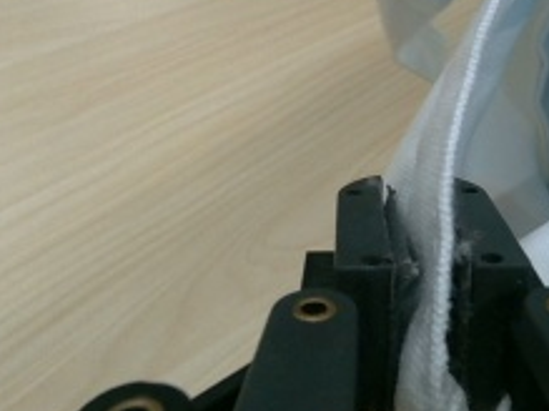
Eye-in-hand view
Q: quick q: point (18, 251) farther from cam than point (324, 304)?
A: yes
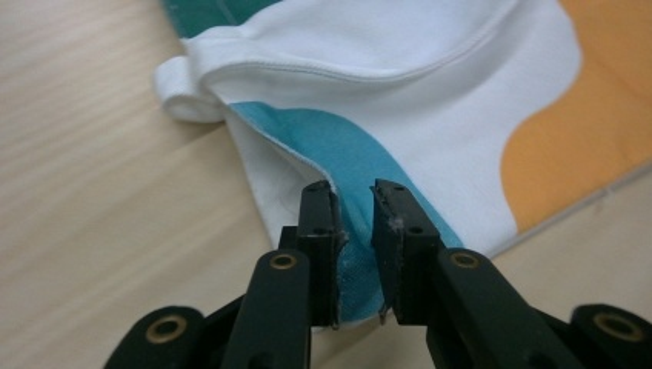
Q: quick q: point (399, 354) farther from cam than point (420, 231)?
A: yes
